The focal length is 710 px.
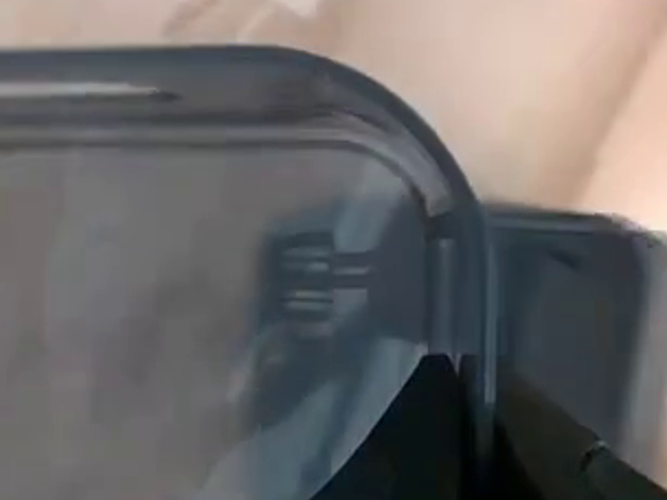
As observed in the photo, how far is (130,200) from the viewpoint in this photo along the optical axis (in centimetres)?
26.7

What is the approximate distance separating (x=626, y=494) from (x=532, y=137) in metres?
0.265

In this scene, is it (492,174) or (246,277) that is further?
(492,174)

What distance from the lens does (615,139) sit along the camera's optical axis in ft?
1.037

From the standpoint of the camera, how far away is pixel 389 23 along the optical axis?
11.35 inches

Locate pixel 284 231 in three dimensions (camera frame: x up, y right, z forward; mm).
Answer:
(7, -18, 264)

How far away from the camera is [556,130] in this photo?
1.020ft

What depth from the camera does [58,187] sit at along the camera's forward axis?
0.268 meters

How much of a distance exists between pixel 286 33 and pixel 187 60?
0.039 m

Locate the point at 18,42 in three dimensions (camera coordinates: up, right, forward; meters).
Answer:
(0.076, -0.114, 0.270)

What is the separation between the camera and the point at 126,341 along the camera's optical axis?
275 mm

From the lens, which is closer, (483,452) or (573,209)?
(483,452)

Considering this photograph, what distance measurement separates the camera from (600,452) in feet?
0.232

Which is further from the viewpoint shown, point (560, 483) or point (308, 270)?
point (308, 270)

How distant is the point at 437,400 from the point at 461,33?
0.780 ft

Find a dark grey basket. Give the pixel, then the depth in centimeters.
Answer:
(139, 301), 27.2 centimeters

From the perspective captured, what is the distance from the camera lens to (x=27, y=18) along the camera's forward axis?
26.9 cm

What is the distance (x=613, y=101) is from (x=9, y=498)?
302 millimetres
